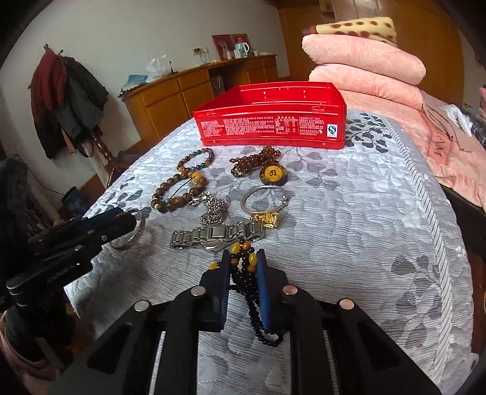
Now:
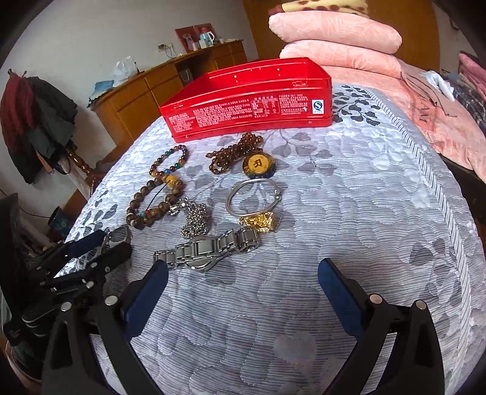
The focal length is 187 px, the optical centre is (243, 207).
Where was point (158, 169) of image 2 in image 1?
[185, 166]
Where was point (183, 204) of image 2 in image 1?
[204, 197]
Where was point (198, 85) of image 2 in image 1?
[230, 97]
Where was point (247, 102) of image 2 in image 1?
[271, 119]
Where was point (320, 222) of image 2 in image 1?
[316, 226]
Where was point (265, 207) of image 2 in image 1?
[272, 209]
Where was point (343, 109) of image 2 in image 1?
[357, 135]
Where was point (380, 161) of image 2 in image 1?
[379, 184]
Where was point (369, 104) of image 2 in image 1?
[382, 133]
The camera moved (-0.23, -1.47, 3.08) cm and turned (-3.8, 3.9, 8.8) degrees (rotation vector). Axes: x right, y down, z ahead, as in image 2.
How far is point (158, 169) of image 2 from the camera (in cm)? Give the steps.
In image 1: (185, 166)
Lens distortion: too large to triangulate
Estimated depth ≈ 24.7 cm
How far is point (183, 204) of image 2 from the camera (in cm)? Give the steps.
In image 1: (204, 197)
Lens distortion: small
Corrected for the turn = (204, 197) rotated by (3.8, -3.9, -8.8) degrees = (188, 191)
Parallax in y = 191 - 204 = -13 px
Pixels from centre = 191 - 207 = -16 px
Depth = (focal length * move down - pixels from centre * move ahead) / parallax = (187 * (-1.47) - (-16) * 3.08) / (-13) = (-274.89 - (-49.28)) / (-13) = -225.61 / (-13) = 17.4 cm
